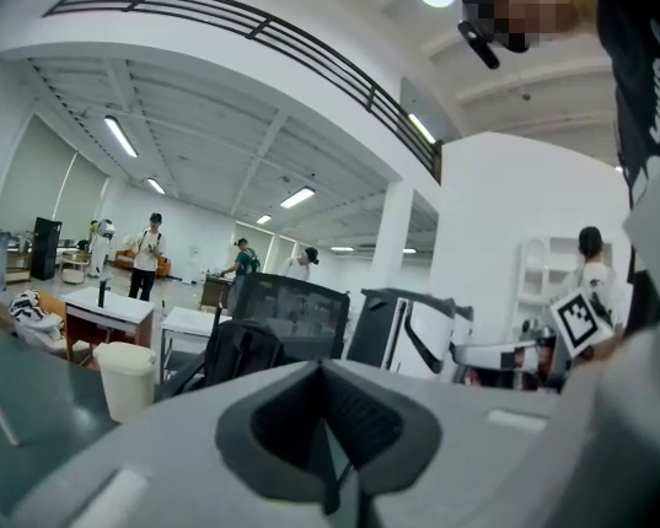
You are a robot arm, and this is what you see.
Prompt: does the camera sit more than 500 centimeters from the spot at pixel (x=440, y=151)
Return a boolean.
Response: False

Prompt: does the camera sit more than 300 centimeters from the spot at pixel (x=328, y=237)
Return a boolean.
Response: True

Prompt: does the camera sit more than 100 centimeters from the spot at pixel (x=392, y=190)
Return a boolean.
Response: True

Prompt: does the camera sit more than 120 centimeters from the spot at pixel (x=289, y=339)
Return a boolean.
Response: False

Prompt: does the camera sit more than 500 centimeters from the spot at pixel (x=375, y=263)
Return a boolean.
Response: False

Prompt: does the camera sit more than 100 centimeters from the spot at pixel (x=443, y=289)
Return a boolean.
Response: True

